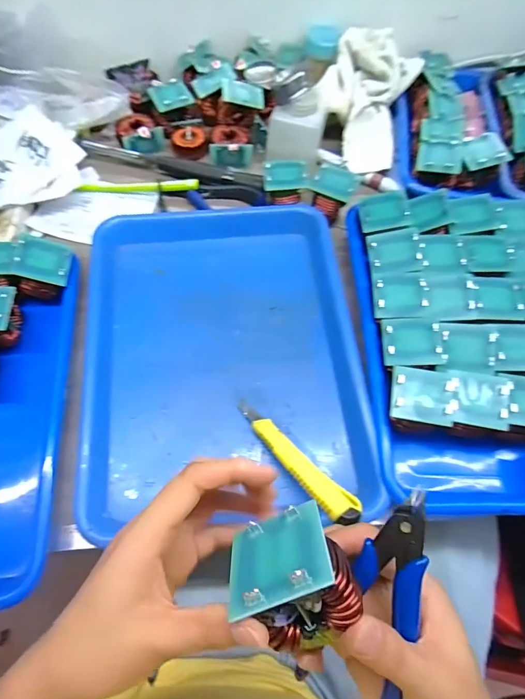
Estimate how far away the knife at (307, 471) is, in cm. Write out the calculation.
Edge pixels: (240, 404), (358, 522)
Actual size parallel to the image plane: about 13.8 cm
Apparent size = sqrt((358 - 240)^2 + (522 - 404)^2) = 167 px
Focal length: about 380 px
Distance = focal length * actual size / apparent size = 380 * 13.8 / 167 = 31.4 cm
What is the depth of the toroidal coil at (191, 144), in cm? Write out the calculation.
Edge pixels: (170, 140), (208, 140)
Actual size parallel to the image plane: about 4.9 cm
Apparent size = 208 - 170 = 38 px
Distance = focal length * actual size / apparent size = 380 * 4.9 / 38 = 49.0 cm
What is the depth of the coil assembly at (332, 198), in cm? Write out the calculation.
Edge pixels: (345, 167), (317, 209)
Actual size parallel to the image plane: about 5.5 cm
Apparent size = sqrt((345 - 317)^2 + (209 - 167)^2) = 50 px
Distance = focal length * actual size / apparent size = 380 * 5.5 / 50 = 41.8 cm
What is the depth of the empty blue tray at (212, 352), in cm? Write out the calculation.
Edge pixels: (105, 222), (105, 546)
Actual size parallel to the image plane: about 31.0 cm
Apparent size = 546 - 222 = 324 px
Distance = focal length * actual size / apparent size = 380 * 31.0 / 324 = 36.4 cm
